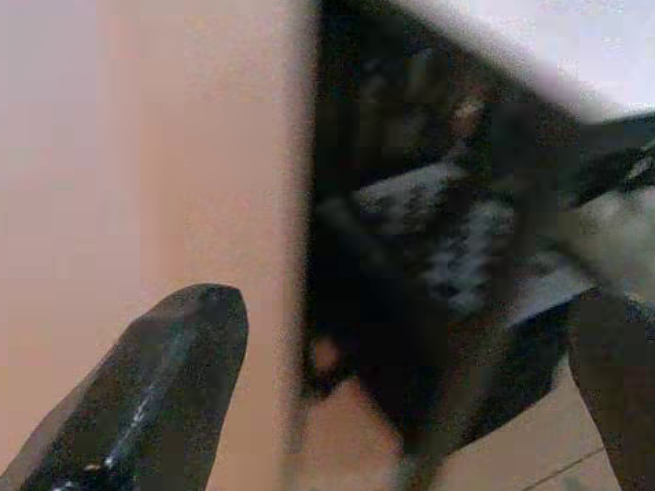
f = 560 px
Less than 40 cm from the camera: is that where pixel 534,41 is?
Yes
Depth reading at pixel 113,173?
35.1 cm
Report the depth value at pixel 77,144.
33.2 cm
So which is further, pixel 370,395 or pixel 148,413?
Pixel 370,395
